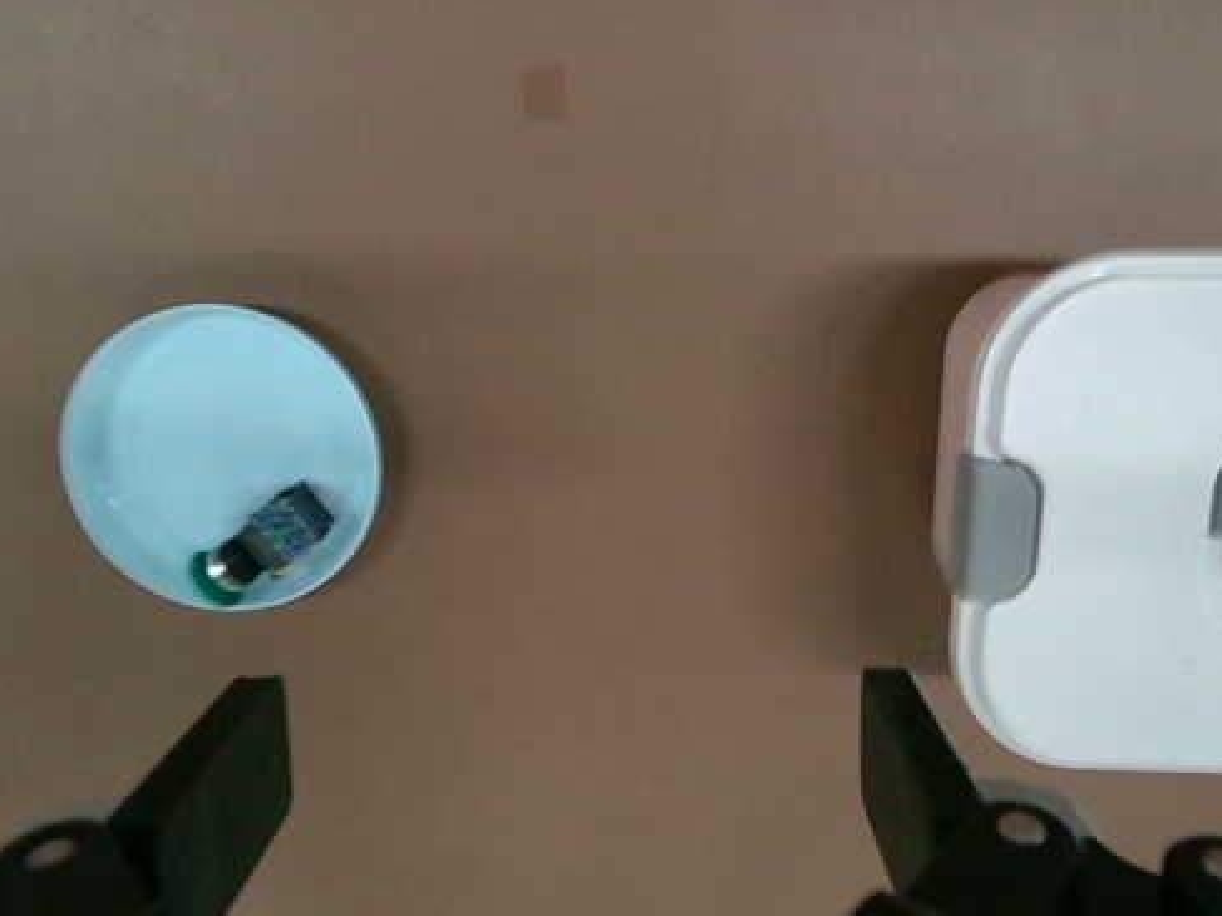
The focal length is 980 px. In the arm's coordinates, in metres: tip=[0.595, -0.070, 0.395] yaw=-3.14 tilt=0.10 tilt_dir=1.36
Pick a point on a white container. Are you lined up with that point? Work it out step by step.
White container: at (1190, 470)
Going straight down, the gripper lands at: (639, 303)
Gap right in the image: about 0.240 m
Gap up in the image: about -0.050 m
Image right, in the arm's axes = (cos(yaw), sin(yaw)) = (cos(-3.14), sin(-3.14)) = (-1.000, -0.002)
Image up, in the arm's axes = (-sin(yaw), cos(yaw)) = (0.002, -1.000)
Move = gap right * image right + gap up * image up = 0.240 * (-1.000, -0.002) + (-0.050) * (0.002, -1.000) = (-0.240, 0.050) m
New position = tip + move = (0.595, -0.070) + (-0.240, 0.050) = (0.355, -0.020) m
Distance to move = sqrt((-0.240)^2 + 0.050^2) = 0.245 m
Lined up (within 0.02 m)? 0.245 >= 0.02, so no
